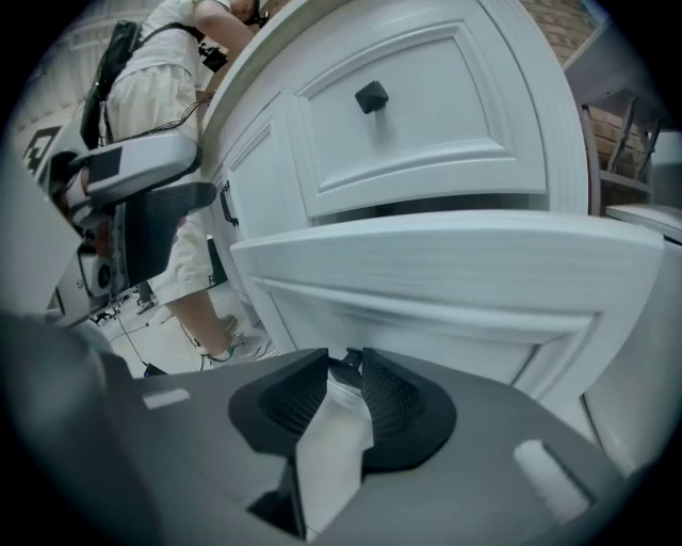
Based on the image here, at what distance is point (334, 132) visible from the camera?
0.522ft

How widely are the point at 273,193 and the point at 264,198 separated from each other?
0.034 meters

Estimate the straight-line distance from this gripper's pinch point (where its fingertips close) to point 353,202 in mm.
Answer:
154

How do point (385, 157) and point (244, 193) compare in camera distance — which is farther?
point (244, 193)

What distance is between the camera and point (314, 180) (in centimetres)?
20.1

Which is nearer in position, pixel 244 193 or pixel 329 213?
pixel 329 213

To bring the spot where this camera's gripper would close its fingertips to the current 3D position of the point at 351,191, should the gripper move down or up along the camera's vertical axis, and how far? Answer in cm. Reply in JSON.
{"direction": "up", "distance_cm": 14.5}

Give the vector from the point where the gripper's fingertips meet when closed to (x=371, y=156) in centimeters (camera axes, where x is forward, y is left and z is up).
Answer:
(4.4, -3.9, 17.7)

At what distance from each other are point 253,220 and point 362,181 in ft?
0.948

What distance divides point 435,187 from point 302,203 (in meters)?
0.181

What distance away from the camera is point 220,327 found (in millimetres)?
404

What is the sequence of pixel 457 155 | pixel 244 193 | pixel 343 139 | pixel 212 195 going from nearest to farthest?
pixel 457 155
pixel 212 195
pixel 343 139
pixel 244 193

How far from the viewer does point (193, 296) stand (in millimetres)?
323

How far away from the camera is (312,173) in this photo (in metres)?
0.198

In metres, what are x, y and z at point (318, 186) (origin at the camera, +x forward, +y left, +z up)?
(0.202, 0.032, 0.114)

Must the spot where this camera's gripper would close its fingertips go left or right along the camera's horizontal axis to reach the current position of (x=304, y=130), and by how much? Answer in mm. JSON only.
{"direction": "left", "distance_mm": 44}

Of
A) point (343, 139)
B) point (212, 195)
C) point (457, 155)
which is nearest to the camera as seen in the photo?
point (457, 155)

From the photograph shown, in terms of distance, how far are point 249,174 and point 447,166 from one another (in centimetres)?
35.4

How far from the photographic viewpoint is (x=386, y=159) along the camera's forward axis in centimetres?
14.4

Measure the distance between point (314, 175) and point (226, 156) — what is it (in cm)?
33.2

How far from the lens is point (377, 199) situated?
0.532 ft

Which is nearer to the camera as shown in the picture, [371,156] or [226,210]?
[371,156]

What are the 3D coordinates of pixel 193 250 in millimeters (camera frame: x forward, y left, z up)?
(277, 325, 45)

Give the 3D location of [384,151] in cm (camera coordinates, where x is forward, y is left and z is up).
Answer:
(14.2, -4.4, 12.3)

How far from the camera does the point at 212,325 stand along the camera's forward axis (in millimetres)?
378

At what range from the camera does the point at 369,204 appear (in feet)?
0.558

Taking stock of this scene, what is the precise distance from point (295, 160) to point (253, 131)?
0.483ft
